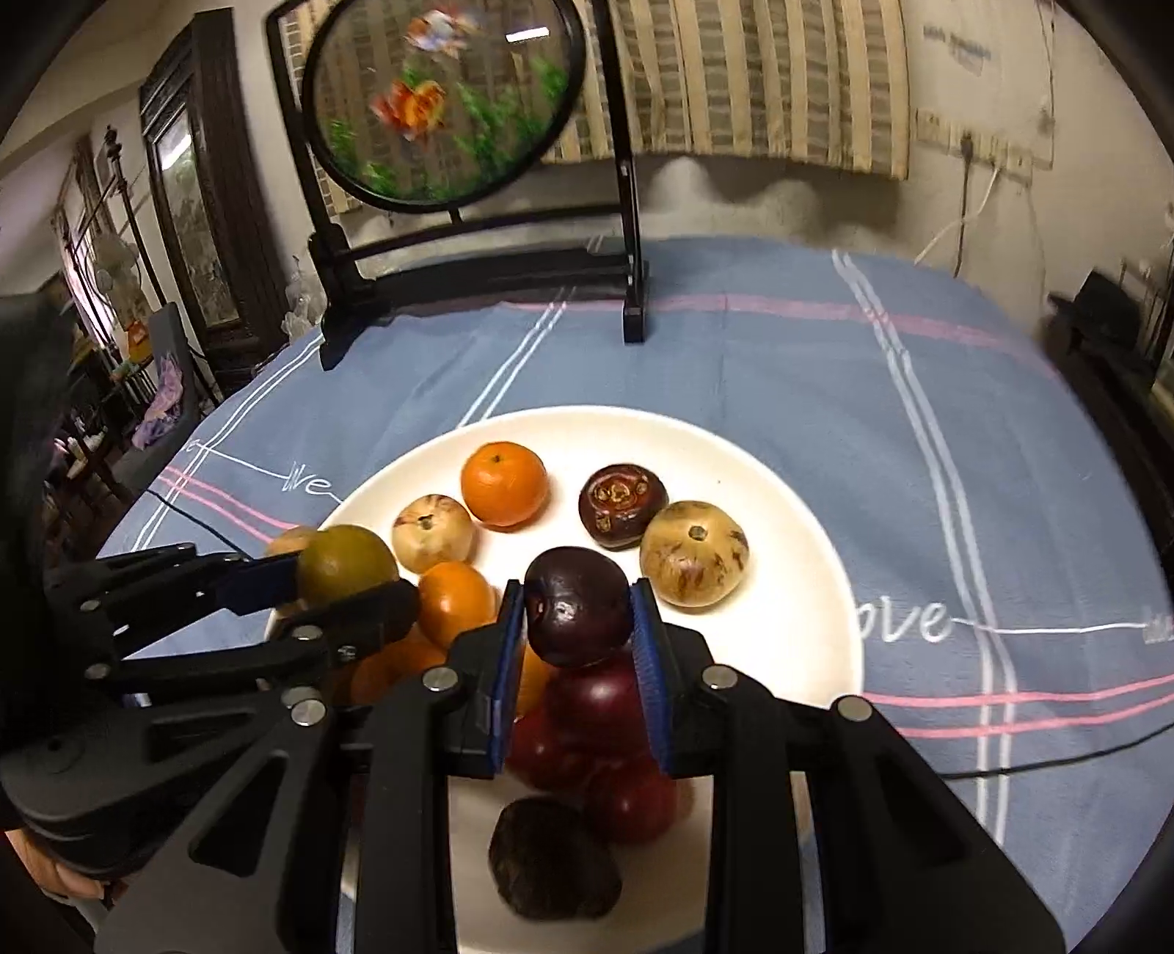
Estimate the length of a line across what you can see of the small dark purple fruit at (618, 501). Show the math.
Real size ≈ 4.0 cm
Opposite edges: (592, 537), (645, 468)
Apparent size = √((645 - 592)² + (537 - 468)²) = 87 px
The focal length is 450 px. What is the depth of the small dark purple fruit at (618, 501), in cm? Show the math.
Distance from the camera = focal length × real size / apparent size = 450 × 4.0 / 87 = 20.7 cm
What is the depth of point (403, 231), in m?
1.070
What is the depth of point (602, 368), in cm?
34.4
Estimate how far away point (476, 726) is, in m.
0.069
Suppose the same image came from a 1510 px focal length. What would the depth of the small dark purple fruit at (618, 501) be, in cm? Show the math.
Distance from the camera = focal length × real size / apparent size = 1510 × 4.0 / 87 = 69.4 cm
